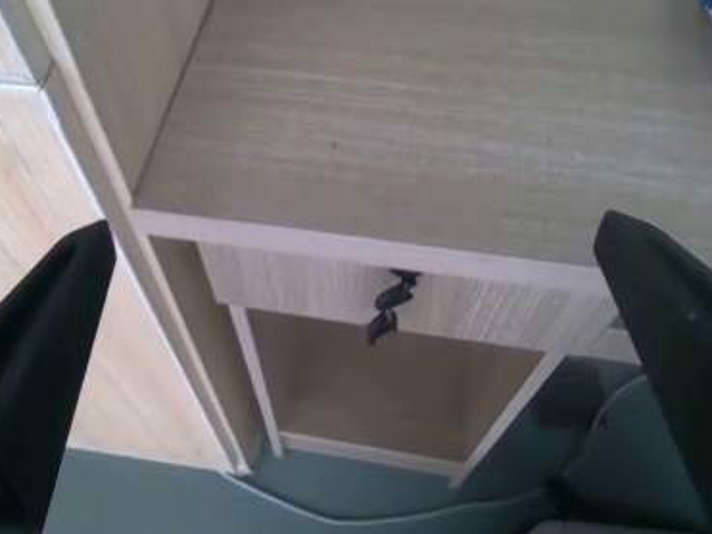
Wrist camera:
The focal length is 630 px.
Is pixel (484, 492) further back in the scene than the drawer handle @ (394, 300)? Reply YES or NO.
YES
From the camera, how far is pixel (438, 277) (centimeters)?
around 39.3cm
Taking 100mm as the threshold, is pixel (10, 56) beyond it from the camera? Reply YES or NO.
YES
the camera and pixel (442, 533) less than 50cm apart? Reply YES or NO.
NO
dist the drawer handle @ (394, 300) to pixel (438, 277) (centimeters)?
around 3.2cm
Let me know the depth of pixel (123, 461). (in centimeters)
around 91.6cm
